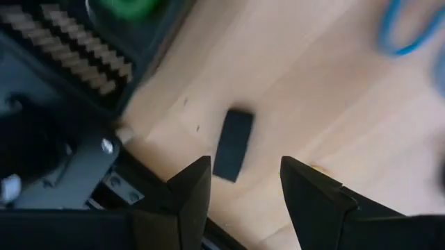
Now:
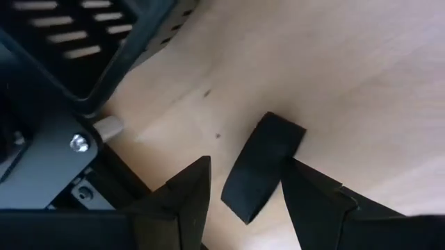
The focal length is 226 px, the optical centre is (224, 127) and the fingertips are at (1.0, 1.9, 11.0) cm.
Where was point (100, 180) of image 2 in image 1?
[124, 171]
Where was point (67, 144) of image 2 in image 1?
[100, 149]
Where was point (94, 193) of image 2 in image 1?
[120, 181]
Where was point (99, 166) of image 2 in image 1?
[121, 162]
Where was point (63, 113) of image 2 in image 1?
[97, 126]
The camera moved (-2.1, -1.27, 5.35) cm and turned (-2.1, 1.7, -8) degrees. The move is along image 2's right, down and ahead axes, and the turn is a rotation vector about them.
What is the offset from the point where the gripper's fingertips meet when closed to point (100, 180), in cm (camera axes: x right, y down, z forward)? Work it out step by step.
Match in image 1: (124, 171)
Lens distortion: small
With the camera's turn undone = (124, 171) rotated by (2.1, -1.7, 8) degrees = (112, 148)
Disparity in y = 148 - 180 = -32 px
Pixels from centre = 148 - 127 = 21 px
Depth = (focal length · move down - pixels from centre · move ahead) / disparity = (226 · (-1.27) - 21 · 5.35) / (-32) = (-287.02 - 112.35) / (-32) = -399.37 / (-32) = 12.5 cm
Right of the camera = (x - centre x) · depth / focal length = (100 - 224) · 12.5 / 226 = -6.9 cm
Down from the camera = (y - centre y) · depth / focal length = (180 - 127) · 12.5 / 226 = 2.9 cm
From the fingertips = (right, down, depth) - fingertips = (-6.9, 2.9, 12.5) - (1.0, 1.9, 11.0) = (-7.9, 1.0, 1.5) cm
Between the fingers? no
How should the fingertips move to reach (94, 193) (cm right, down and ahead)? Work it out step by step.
Match in image 1: (120, 181)
Lens distortion: small
With the camera's turn undone = (120, 181) rotated by (2.1, -1.7, 8) degrees = (107, 158)
Disparity in y = 158 - 193 = -35 px
Pixels from centre = 158 - 127 = 31 px
Depth = (focal length · move down - pixels from centre · move ahead) / disparity = (226 · (-1.27) - 31 · 5.35) / (-35) = (-287.02 - 165.85) / (-35) = -452.87 / (-35) = 12.9 cm
Right of the camera = (x - centre x) · depth / focal length = (94 - 224) · 12.9 / 226 = -7.4 cm
Down from the camera = (y - centre y) · depth / focal length = (193 - 127) · 12.9 / 226 = 3.8 cm
From the fingertips = (right, down, depth) - fingertips = (-7.4, 3.8, 12.9) - (1.0, 1.9, 11.0) = (-8.4, 1.9, 1.9) cm
Between the fingers? no
